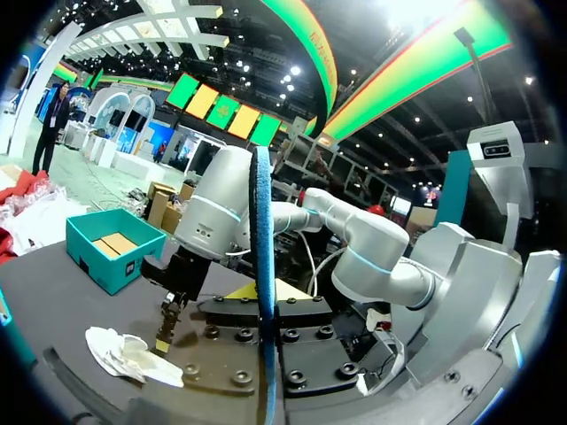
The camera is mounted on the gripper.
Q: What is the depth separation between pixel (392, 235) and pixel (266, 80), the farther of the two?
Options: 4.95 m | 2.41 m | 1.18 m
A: 4.95 m
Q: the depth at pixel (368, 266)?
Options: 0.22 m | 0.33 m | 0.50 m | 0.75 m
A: 0.33 m
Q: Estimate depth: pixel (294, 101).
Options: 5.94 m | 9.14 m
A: 5.94 m
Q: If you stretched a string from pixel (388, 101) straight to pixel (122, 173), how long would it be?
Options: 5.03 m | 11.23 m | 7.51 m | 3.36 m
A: 7.51 m
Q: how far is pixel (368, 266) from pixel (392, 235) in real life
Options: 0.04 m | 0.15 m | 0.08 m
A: 0.08 m
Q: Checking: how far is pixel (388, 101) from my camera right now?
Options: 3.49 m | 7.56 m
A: 3.49 m
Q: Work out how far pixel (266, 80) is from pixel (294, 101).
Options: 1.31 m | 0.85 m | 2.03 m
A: 1.31 m
